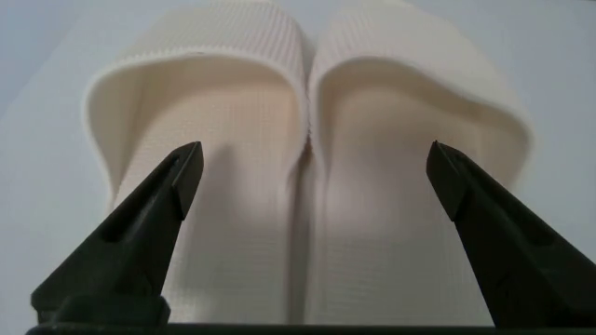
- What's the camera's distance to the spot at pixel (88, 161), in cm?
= 16.5
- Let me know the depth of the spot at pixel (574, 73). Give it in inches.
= 7.4
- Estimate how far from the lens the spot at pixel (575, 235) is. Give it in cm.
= 14.0
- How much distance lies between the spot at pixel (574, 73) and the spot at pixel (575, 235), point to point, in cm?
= 11.1
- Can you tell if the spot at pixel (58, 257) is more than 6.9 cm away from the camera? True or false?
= true
